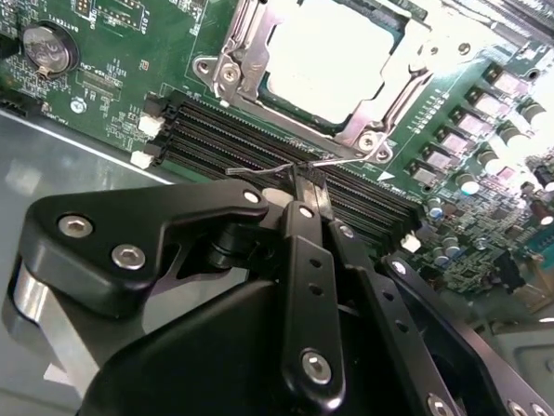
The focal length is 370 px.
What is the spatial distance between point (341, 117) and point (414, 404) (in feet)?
0.406

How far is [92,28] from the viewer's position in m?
0.158

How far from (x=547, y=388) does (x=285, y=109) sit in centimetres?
16.9

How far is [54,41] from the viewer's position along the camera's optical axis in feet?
0.517

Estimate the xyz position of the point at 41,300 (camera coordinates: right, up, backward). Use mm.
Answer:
(-47, -19, -73)

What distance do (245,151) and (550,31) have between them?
0.134 m

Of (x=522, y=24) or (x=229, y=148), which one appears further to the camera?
(x=229, y=148)

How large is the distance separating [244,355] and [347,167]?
0.445 feet

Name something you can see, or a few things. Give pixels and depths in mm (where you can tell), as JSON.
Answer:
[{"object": "cpu cover", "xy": [240, 61], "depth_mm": 156}, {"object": "thin wire lever", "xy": [257, 171]}]

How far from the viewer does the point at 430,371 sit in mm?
76

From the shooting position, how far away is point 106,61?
16.7 cm

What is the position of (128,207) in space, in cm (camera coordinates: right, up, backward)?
(-3.5, 0.0, -8.7)

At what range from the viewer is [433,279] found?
0.233 metres

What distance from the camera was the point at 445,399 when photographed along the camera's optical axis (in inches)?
2.76

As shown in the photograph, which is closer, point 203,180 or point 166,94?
point 166,94

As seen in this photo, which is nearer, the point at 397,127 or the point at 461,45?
the point at 461,45

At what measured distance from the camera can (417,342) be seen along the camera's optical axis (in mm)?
83

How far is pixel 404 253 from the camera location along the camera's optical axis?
0.198m
